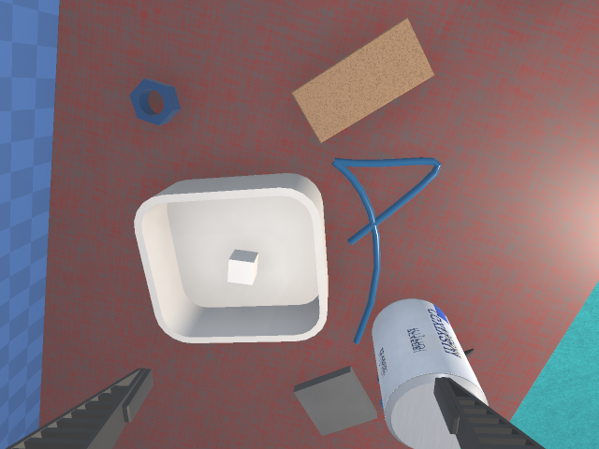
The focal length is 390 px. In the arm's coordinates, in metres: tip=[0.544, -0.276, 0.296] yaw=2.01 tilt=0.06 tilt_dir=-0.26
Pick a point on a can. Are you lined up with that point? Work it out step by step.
Can: at (414, 368)
Spot straight below the gripper: (315, 210)
Error right in the picture ≈ 0.076 m
Error up in the picture ≈ -0.090 m
Picture right, in the arm's axes = (cos(yaw), sin(yaw)) = (cos(2.01), sin(2.01)) = (-0.425, 0.905)
Picture up, in the arm's axes = (-sin(yaw), cos(yaw)) = (-0.905, -0.425)
Move = error right · picture right + error up · picture up = 0.076 · (-0.425, 0.905) + (-0.090) · (-0.905, -0.425) = (0.049, 0.107) m
Goal = tip + move = (0.544, -0.276) + (0.049, 0.107) = (0.593, -0.169) m
Length of the move = √(0.049² + 0.107²) = 0.118 m
Lined up (within 0.02 m)? 0.118 ≥ 0.02, so no
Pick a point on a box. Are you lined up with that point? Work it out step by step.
Box: at (363, 81)
Spot straight below the gripper: (315, 210)
Error right in the picture ≈ 0.034 m
Error up in the picture ≈ 0.107 m
Picture right, in the arm's axes = (cos(yaw), sin(yaw)) = (cos(2.01), sin(2.01)) = (-0.425, 0.905)
Picture up, in the arm's axes = (-sin(yaw), cos(yaw)) = (-0.905, -0.425)
Move = error right · picture right + error up · picture up = 0.034 · (-0.425, 0.905) + 0.107 · (-0.905, -0.425) = (-0.111, -0.015) m
Goal = tip + move = (0.544, -0.276) + (-0.111, -0.015) = (0.433, -0.291) m
Length of the move = √((-0.111)² + (-0.015)²) = 0.112 m
Lined up (within 0.02 m)? 0.112 ≥ 0.02, so no
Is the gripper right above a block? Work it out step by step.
Block: at (242, 267)
Spot straight below the gripper: (315, 210)
Error right in the picture ≈ -0.064 m
Error up in the picture ≈ -0.047 m
Picture right, in the arm's axes = (cos(yaw), sin(yaw)) = (cos(2.01), sin(2.01)) = (-0.425, 0.905)
Picture up, in the arm's axes = (-sin(yaw), cos(yaw)) = (-0.905, -0.425)
Move = error right · picture right + error up · picture up = -0.064 · (-0.425, 0.905) + (-0.047) · (-0.905, -0.425) = (0.070, -0.038) m
Goal = tip + move = (0.544, -0.276) + (0.070, -0.038) = (0.614, -0.314) m
Length of the move = √(0.070² + (-0.038)²) = 0.080 m
Lined up (within 0.02 m)? 0.080 ≥ 0.02, so no
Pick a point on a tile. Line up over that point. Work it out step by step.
Tile: at (335, 400)
Spot straight below the gripper: (315, 210)
Error right in the picture ≈ 0.023 m
Error up in the picture ≈ -0.208 m
Picture right, in the arm's axes = (cos(yaw), sin(yaw)) = (cos(2.01), sin(2.01)) = (-0.425, 0.905)
Picture up, in the arm's axes = (-sin(yaw), cos(yaw)) = (-0.905, -0.425)
Move = error right · picture right + error up · picture up = 0.023 · (-0.425, 0.905) + (-0.208) · (-0.905, -0.425) = (0.178, 0.109) m
Goal = tip + move = (0.544, -0.276) + (0.178, 0.109) = (0.722, -0.167) m
Length of the move = √(0.178² + 0.109²) = 0.209 m
Already lined up (within 0.02 m)? 0.209 ≥ 0.02, so no
